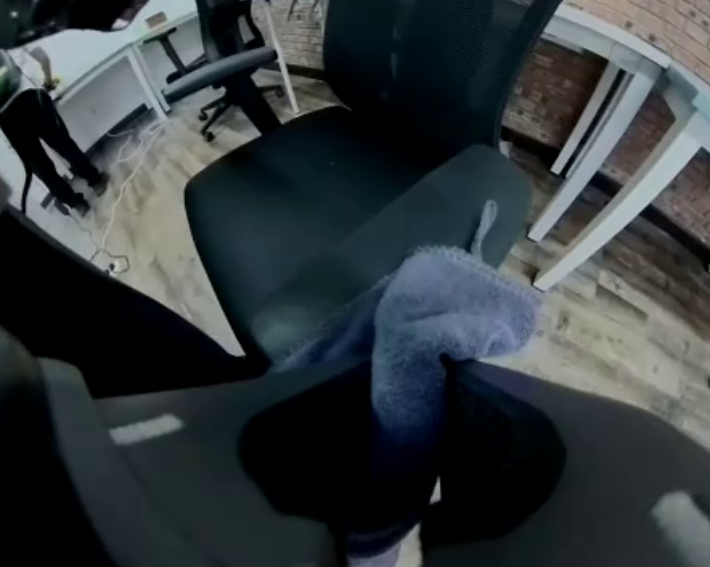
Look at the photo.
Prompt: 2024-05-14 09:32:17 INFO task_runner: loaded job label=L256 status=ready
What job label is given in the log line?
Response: L256

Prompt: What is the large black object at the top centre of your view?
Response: An office chair

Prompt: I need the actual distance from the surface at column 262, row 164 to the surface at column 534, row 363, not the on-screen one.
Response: 92.6cm.

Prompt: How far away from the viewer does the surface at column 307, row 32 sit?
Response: 119.6cm.

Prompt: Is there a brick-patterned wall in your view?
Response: Yes, there is a brick-patterned wall in view.

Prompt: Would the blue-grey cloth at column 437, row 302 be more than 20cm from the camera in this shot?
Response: No.

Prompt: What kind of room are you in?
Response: An office

